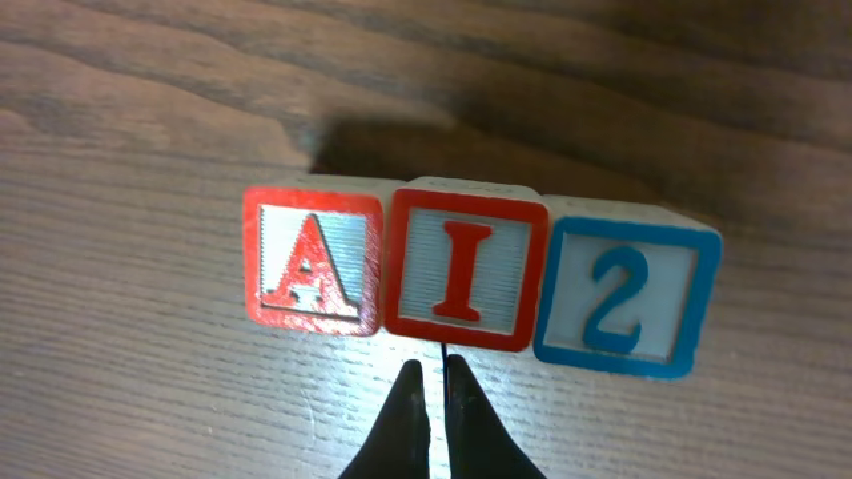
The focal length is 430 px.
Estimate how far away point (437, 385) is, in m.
0.122
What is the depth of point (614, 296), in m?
0.080
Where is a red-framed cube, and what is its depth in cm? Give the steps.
Pixel: (469, 226)
Edge pixels: (388, 251), (541, 272)
Apparent span = √((541 − 388)² + (272 − 251)²) = 154 px
Actual span ≈ 2.9 cm
Depth = focal length × actual span ÷ apparent span = 430 × 2.9 ÷ 154 = 8.1 cm
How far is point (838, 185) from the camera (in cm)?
9.7
